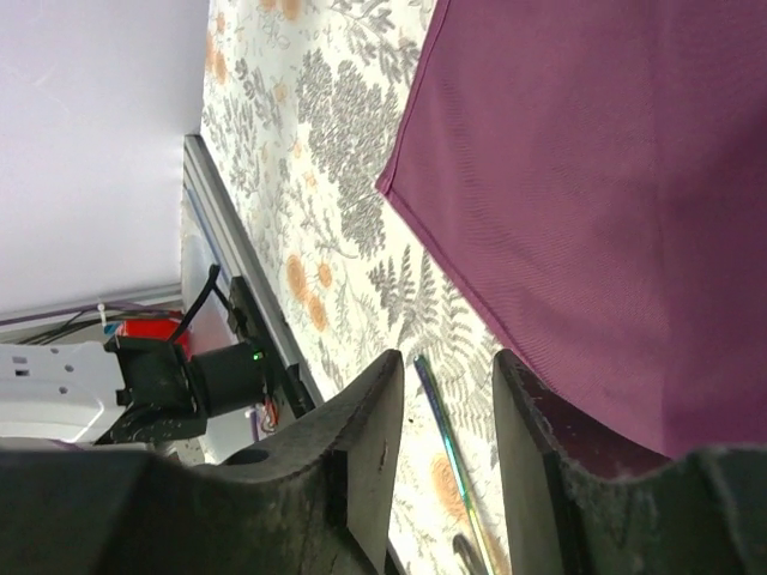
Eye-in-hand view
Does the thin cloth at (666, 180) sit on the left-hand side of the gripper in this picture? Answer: No.
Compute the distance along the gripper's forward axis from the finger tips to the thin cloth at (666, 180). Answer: 5.0 centimetres.
